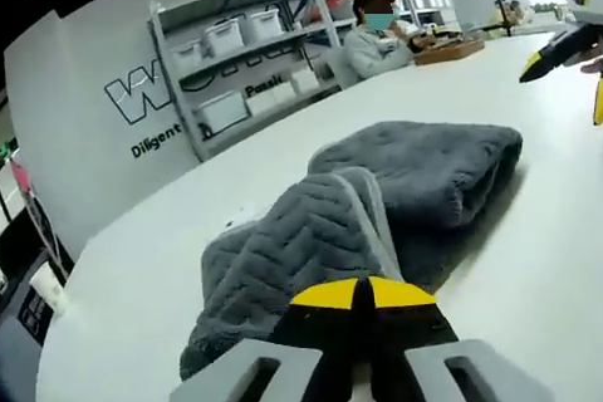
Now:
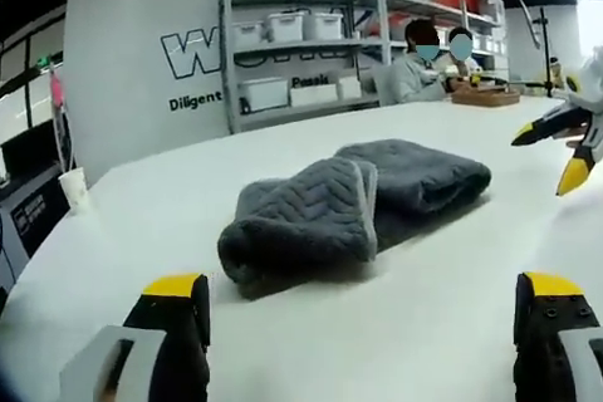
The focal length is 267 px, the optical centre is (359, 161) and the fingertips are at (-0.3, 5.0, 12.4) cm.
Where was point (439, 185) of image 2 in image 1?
[476, 178]
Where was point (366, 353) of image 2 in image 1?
out of view
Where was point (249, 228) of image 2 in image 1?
[211, 352]
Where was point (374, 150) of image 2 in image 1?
[359, 144]
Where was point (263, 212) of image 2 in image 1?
[228, 311]
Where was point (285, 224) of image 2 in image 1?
[266, 324]
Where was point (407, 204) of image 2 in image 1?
[442, 221]
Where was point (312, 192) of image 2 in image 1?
[292, 248]
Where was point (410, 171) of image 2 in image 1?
[423, 167]
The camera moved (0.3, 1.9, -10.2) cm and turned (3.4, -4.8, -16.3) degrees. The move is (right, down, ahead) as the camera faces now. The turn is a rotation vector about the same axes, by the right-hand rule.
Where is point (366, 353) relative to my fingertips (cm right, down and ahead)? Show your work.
Match in image 1: out of view, so can't triangulate
Estimated depth ≈ 13.1 cm
Right of the camera ≈ 0.4 cm
Down from the camera ≈ 11.7 cm
Offset = (right, down, depth) - fingertips = (0.4, 11.7, 13.1) - (-0.3, 5.0, 12.4) = (0.7, 6.7, 0.7) cm
If I closed now, would that point be between the fingertips? no
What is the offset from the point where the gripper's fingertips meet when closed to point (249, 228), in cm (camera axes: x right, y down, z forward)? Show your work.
Match in image 1: (211, 352)
Lens distortion: too large to triangulate
Estimated depth ≈ 18.9 cm
Right of the camera ≈ -8.5 cm
Down from the camera ≈ 5.1 cm
Offset = (right, down, depth) - fingertips = (-8.5, 5.1, 18.9) - (-0.3, 5.0, 12.4) = (-8.2, 0.1, 6.5) cm
If I closed now, would that point be between the fingertips? no
